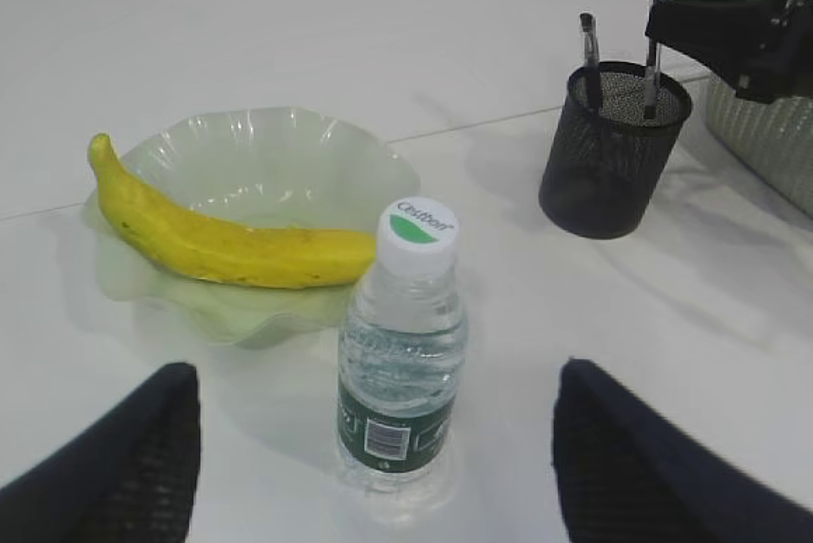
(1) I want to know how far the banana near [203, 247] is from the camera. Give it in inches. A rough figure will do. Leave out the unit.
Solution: 18
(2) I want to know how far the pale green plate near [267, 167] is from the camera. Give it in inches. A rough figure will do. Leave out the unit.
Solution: 21
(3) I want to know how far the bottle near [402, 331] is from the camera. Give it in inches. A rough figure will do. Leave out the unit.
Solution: 11
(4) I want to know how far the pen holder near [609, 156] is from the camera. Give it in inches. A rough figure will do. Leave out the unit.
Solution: 19
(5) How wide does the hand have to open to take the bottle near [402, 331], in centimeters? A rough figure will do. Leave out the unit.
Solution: 6
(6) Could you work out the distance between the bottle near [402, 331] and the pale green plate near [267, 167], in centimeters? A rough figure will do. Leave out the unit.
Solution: 27
